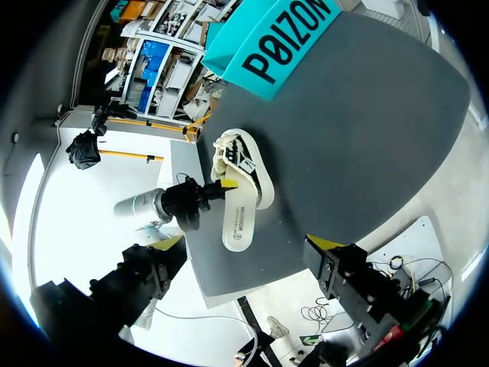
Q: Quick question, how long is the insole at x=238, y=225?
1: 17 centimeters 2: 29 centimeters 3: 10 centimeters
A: 1: 17 centimeters
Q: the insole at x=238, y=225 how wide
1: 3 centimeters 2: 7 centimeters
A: 2: 7 centimeters
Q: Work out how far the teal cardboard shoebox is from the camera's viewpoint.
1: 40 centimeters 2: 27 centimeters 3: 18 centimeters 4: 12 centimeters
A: 2: 27 centimeters
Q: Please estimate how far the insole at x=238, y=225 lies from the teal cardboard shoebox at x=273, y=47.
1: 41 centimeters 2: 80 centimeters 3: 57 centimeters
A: 1: 41 centimeters
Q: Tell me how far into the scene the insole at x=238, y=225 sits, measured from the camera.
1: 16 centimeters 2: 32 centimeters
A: 2: 32 centimeters
